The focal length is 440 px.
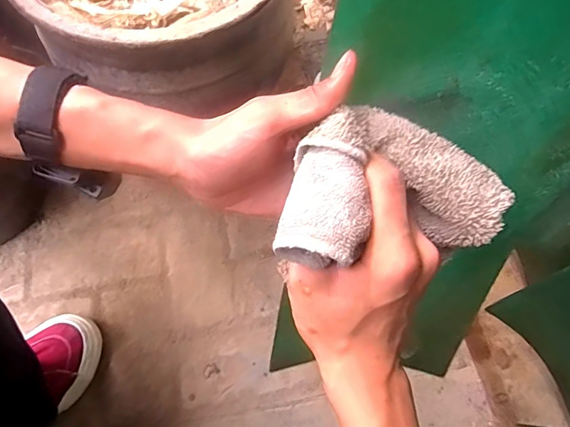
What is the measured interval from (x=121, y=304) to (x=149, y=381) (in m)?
0.120

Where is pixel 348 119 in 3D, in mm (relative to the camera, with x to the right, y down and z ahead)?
(34, -50, 234)

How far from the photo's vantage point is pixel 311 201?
0.737 ft

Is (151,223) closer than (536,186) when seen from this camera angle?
No

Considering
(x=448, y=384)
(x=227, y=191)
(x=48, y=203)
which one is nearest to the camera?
(x=227, y=191)

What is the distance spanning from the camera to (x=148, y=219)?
27.80 inches

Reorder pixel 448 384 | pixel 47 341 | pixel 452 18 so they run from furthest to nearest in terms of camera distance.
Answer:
pixel 448 384 > pixel 47 341 > pixel 452 18

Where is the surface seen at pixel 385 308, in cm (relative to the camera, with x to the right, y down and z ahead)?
(5.7, 5.3, 24.8)

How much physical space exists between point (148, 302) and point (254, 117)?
1.617ft

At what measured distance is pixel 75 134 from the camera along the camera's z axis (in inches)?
10.82

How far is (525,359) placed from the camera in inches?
23.61

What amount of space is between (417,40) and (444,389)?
1.771 ft

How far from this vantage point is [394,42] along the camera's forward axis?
234 millimetres

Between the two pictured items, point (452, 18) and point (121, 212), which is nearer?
point (452, 18)

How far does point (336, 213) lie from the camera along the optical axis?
0.220m

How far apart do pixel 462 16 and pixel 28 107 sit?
251 mm

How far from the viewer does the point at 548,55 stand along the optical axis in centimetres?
23.5

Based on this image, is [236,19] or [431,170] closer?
[431,170]

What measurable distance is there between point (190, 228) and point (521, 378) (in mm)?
518

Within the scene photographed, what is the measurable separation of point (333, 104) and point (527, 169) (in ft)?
0.513

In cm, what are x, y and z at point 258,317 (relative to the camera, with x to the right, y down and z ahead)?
(-3.9, 15.6, 65.5)

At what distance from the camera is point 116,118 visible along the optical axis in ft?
0.888

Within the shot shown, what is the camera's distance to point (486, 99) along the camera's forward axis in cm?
25.8
